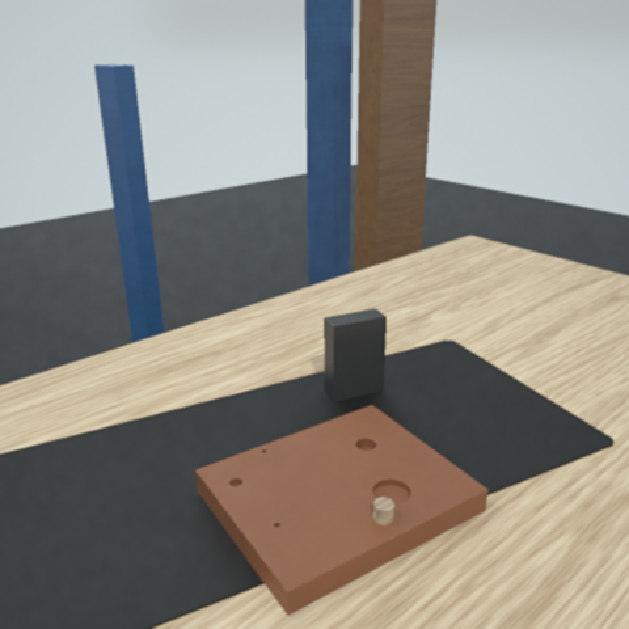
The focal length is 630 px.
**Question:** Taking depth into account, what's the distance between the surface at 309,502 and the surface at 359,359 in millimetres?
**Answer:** 181 millimeters.

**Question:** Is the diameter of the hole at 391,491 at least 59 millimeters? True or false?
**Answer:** False.

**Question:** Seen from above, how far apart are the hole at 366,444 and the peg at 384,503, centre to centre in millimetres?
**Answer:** 84 millimeters.

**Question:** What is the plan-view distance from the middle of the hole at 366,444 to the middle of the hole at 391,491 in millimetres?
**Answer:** 59 millimeters.

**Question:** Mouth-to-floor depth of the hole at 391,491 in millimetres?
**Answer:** 5 millimeters.

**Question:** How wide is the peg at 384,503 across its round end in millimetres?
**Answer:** 13 millimeters.

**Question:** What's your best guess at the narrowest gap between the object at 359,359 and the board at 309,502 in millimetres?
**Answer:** 45 millimeters.

